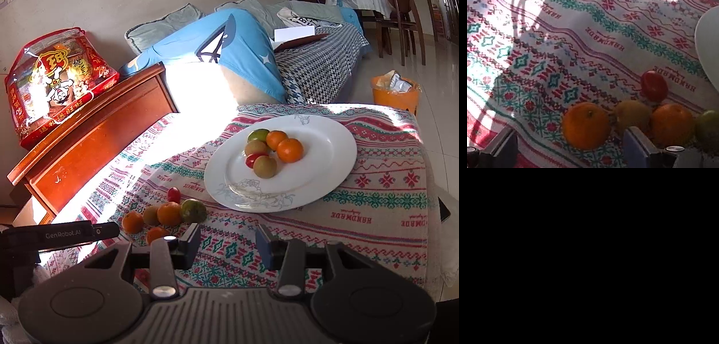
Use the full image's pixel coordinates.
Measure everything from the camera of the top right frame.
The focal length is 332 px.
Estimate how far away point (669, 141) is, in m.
0.208
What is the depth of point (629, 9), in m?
0.335
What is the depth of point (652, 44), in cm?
30.1
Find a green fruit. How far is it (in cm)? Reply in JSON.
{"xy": [715, 130], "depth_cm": 21.0}
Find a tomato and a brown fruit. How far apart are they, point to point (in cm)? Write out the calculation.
Tomato: at (655, 86), depth ~ 24.7 cm
Brown fruit: at (633, 115), depth ~ 21.6 cm
Difference across the image ~ 2.8 cm
Depth difference = 24.7 - 21.6 = 3.1 cm
Straight-line distance = sqrt(difference across the image**2 + depth difference**2) = sqrt(2.8**2 + 3.1**2) = 4.2 cm
